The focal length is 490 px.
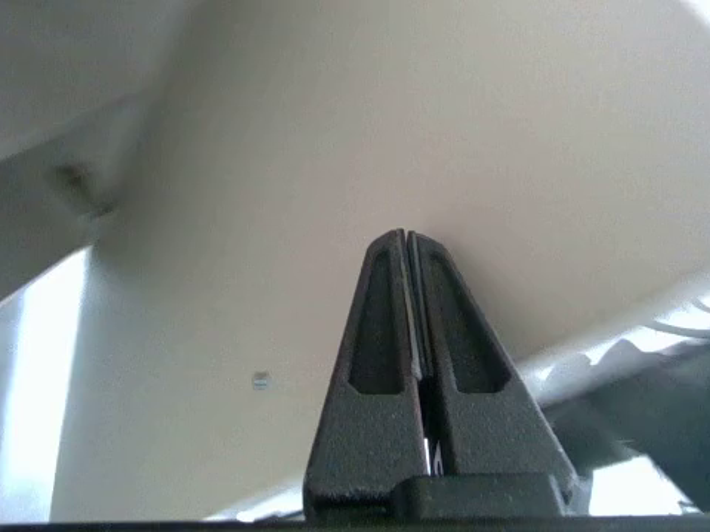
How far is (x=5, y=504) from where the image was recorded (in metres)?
0.563

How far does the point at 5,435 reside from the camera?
0.590 m

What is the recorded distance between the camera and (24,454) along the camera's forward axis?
595mm

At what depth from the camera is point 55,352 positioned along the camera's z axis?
65.5 centimetres

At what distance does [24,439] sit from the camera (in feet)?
1.969
